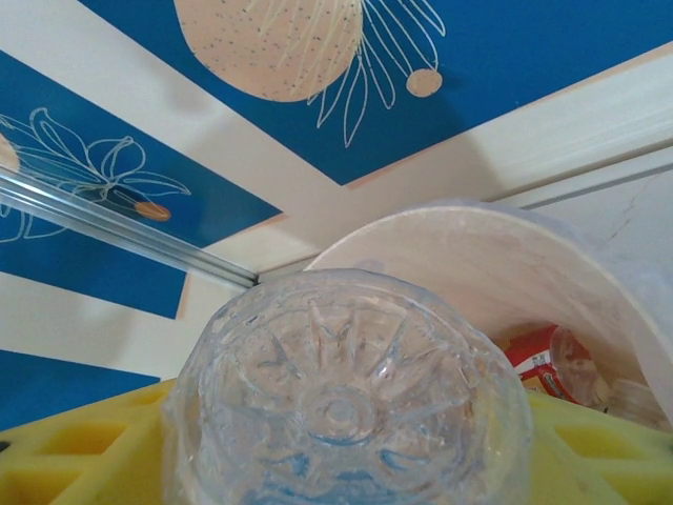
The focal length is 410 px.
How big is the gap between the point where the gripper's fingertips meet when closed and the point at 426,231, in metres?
0.173

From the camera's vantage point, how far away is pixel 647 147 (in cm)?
45.0

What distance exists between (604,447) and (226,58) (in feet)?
1.406

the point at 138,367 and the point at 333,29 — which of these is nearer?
the point at 333,29

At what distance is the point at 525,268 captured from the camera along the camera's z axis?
0.259 m

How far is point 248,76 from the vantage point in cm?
42.1

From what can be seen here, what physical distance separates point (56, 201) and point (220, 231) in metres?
0.261

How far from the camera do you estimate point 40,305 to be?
2.072ft

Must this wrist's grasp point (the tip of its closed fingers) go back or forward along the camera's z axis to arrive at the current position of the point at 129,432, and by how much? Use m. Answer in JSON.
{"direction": "back", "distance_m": 0.027}

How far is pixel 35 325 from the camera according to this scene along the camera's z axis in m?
0.621

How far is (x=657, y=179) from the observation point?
0.432 meters

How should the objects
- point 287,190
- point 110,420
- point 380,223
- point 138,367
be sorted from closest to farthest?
1. point 110,420
2. point 380,223
3. point 287,190
4. point 138,367

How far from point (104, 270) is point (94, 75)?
0.382 metres

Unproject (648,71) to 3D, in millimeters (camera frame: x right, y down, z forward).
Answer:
(285, -165, 372)

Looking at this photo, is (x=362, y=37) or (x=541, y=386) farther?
(x=362, y=37)

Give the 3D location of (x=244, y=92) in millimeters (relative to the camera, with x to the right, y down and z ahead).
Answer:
(-96, -172, 440)

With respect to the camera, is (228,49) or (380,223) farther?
(228,49)

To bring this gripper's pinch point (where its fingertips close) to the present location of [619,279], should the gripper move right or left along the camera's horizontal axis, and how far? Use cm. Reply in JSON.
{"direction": "right", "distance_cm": 10.8}

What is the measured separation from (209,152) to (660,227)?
1.708 feet

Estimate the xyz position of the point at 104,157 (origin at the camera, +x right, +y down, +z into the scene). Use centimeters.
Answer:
(-32.0, -13.2, 57.0)

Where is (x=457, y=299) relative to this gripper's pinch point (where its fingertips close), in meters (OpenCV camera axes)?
(0.100, 0.005, 0.246)

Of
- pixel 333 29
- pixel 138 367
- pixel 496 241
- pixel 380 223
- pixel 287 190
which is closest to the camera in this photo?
pixel 496 241

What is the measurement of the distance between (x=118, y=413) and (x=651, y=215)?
51.2cm

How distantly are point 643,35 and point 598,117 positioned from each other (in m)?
0.094

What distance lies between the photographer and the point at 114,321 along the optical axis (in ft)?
2.319

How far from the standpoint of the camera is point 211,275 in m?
0.866

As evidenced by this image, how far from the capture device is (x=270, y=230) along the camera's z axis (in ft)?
2.395
